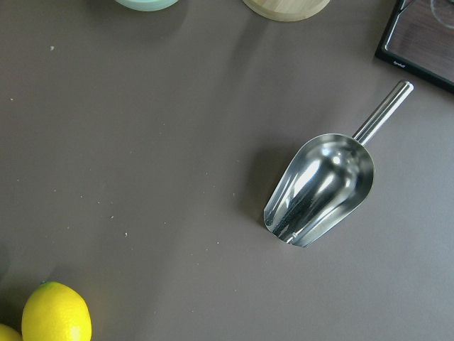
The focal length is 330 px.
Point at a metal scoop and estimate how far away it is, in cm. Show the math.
Pixel: (327, 180)
Endpoints: (319, 135), (370, 187)
Apparent size = sqrt((370 - 319)**2 + (187 - 135)**2) = 73 px
Actual size ~ 8.5 cm
Distance = focal length * actual size / apparent size = 330 * 8.5 / 73 = 38.4 cm
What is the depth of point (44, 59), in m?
0.419
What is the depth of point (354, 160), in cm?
39.5
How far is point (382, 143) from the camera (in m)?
0.437
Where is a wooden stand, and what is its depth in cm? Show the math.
Pixel: (296, 12)
Endpoints: (252, 10), (320, 10)
Apparent size = 320 - 252 = 68 px
Actual size ~ 9.3 cm
Distance = focal length * actual size / apparent size = 330 * 9.3 / 68 = 45.1 cm
